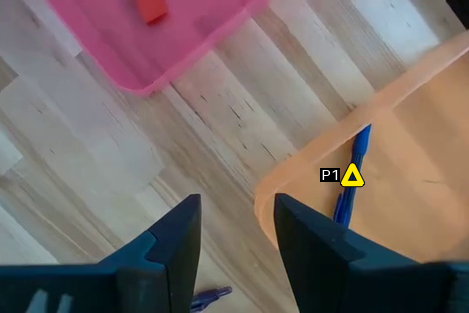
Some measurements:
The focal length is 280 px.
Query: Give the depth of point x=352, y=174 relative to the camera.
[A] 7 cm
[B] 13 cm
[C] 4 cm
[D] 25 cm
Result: D
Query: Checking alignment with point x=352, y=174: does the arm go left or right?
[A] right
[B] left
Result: A
